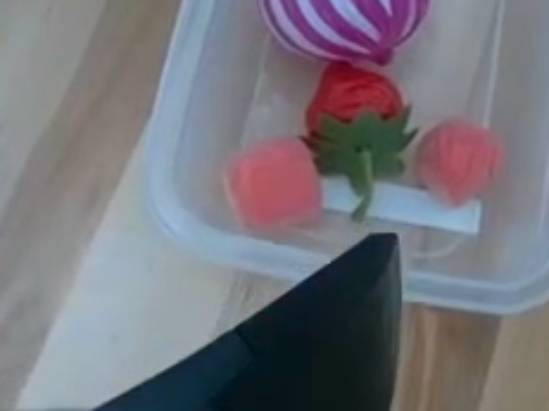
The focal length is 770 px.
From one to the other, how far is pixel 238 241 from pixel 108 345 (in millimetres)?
68

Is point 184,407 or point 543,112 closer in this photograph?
point 184,407

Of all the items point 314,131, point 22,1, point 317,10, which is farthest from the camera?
point 22,1

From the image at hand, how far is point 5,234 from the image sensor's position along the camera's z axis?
0.256 meters

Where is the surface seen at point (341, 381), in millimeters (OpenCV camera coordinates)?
(7, 17, 78)

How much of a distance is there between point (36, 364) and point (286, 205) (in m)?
0.084

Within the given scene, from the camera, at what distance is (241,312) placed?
254 millimetres

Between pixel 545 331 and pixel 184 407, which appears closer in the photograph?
pixel 184 407

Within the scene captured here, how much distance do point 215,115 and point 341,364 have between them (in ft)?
0.620

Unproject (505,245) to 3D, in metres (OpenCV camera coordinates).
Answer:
(0.080, 0.015, 0.261)

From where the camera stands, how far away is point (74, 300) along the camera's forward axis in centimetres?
25.3

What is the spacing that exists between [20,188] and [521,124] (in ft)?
0.538

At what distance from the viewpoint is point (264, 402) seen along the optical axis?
6.5 centimetres

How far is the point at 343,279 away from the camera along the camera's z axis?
0.297 ft

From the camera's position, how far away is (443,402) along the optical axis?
9.83 inches

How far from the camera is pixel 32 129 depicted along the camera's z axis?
26.3 cm

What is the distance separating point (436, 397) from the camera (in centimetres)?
25.0

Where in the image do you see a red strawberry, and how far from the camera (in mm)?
(355, 103), 235 mm
